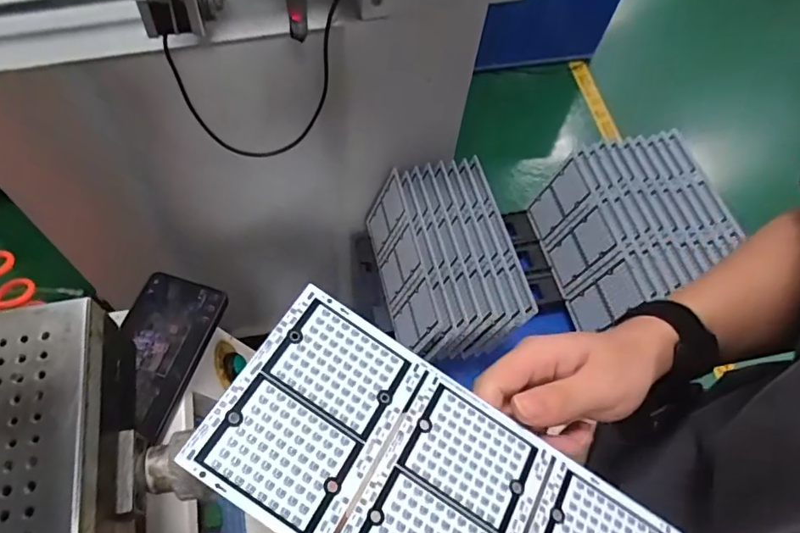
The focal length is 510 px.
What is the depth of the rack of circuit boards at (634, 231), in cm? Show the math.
Edges: (548, 267), (710, 183)
True span ≈ 24.6 cm
Span in pixels = sqrt((710 - 548)^2 + (267 - 183)^2) = 182 px
Depth = focal length * true span / span in pixels = 510 * 24.6 / 182 = 68.9 cm
